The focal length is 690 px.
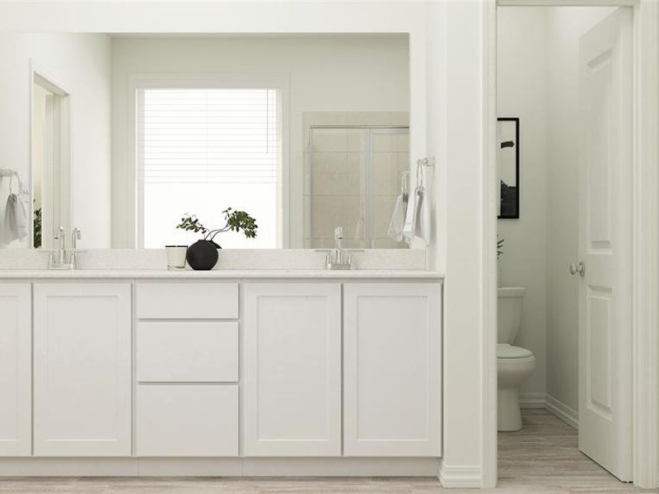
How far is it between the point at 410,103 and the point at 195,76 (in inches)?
40.3

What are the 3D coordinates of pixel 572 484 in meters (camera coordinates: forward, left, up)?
(2.80, -0.97, -0.96)

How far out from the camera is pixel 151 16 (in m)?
3.22

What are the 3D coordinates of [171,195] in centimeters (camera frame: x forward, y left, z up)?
(324, 75, 24)

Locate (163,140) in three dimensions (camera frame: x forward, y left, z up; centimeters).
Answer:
(325, 79, 51)

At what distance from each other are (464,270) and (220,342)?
3.36 ft

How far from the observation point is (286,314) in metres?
2.79

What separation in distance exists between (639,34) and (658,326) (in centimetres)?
114

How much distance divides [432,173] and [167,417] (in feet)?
5.12

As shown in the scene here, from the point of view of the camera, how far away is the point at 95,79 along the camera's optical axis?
321cm

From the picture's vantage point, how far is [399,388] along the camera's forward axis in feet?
9.16

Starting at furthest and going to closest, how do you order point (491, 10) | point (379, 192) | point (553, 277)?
point (553, 277)
point (379, 192)
point (491, 10)

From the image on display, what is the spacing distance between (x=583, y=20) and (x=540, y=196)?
3.31 feet

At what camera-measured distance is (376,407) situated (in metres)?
2.79

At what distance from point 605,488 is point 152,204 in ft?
7.52

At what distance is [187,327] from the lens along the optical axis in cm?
278

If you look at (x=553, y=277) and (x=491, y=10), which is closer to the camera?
(x=491, y=10)

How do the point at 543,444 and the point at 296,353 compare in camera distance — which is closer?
the point at 296,353

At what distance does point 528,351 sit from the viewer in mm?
3626

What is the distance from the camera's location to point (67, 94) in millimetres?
3234

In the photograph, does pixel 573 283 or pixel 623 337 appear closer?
pixel 623 337

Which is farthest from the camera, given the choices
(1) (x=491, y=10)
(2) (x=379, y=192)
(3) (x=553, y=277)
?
(3) (x=553, y=277)

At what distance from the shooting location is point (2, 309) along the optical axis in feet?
9.02
